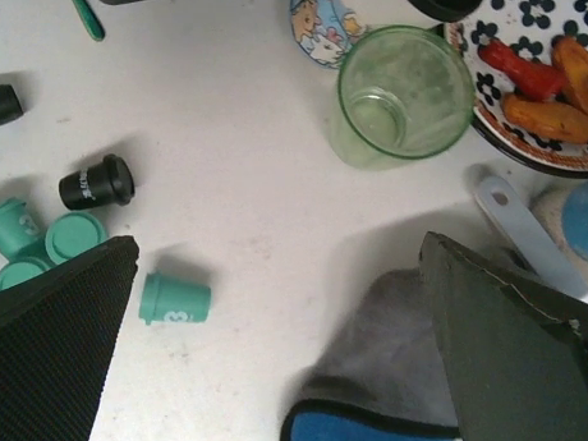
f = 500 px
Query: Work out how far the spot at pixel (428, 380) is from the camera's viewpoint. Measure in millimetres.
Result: 316 millimetres
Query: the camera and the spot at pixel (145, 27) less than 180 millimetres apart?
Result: No
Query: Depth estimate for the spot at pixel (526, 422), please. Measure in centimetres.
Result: 9.1 centimetres
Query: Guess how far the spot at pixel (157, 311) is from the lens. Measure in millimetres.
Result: 322 millimetres
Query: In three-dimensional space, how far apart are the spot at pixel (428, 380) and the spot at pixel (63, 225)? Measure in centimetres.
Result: 24.6 centimetres
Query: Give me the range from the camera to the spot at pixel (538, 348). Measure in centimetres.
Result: 8.5 centimetres
